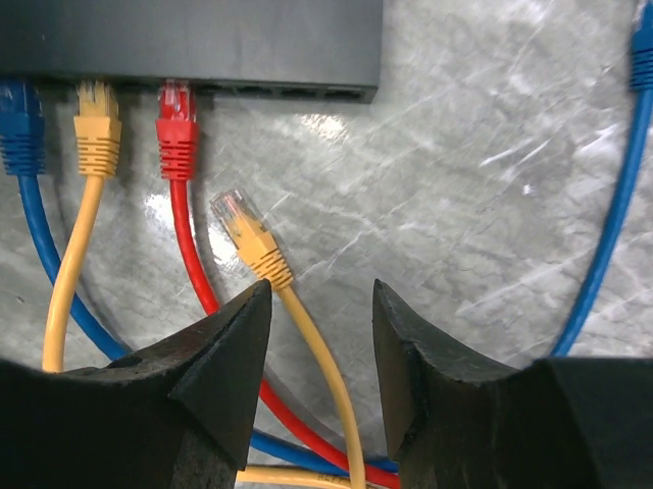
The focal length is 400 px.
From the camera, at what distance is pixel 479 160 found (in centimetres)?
16.6

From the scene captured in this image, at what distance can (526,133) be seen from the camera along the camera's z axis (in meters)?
0.165

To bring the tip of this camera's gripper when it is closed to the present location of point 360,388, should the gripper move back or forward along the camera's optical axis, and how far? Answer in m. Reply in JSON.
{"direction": "forward", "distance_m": 0.026}

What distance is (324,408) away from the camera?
0.577ft

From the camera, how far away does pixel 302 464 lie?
0.174 m

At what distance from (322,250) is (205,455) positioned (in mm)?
101

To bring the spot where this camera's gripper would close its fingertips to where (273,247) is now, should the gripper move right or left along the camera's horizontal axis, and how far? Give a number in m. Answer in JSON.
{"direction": "left", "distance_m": 0.019}

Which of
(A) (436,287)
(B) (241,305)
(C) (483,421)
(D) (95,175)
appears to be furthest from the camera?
(A) (436,287)

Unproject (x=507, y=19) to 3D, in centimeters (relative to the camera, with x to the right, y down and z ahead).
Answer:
(7.0, -9.0, 16.0)

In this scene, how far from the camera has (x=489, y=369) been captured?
0.071 meters

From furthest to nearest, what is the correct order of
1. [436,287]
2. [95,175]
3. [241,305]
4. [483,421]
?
[436,287] → [95,175] → [241,305] → [483,421]

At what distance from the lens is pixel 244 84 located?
138 mm

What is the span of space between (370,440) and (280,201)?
0.113 metres

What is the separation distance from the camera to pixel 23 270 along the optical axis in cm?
16.6

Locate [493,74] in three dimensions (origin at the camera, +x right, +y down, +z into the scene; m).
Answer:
(0.065, -0.068, 0.162)

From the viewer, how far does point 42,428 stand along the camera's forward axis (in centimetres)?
4.0

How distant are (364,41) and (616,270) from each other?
14.4cm

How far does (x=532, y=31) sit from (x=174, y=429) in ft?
0.605

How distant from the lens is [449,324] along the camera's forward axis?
0.173 meters

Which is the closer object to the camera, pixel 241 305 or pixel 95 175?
pixel 241 305

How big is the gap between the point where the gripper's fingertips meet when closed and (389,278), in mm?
36

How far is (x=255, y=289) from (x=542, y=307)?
12.4 cm

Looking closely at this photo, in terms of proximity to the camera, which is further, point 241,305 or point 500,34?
point 500,34

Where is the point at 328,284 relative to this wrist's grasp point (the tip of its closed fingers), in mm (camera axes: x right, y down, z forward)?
(3, -1, 21)

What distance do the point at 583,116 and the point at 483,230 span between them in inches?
2.47

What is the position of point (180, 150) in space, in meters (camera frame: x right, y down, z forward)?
(-0.056, -0.034, 0.146)

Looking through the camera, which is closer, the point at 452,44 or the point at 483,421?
the point at 483,421
